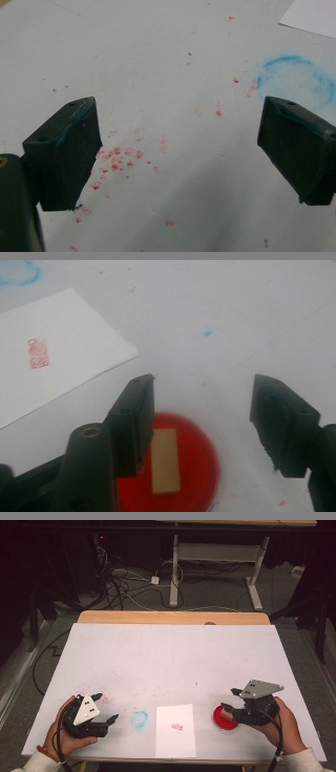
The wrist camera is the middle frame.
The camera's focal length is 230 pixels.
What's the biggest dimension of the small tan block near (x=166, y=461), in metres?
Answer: 0.036 metres
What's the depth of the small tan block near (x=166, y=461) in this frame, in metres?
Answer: 0.132 metres
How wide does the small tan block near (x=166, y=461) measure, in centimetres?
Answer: 1.5 centimetres
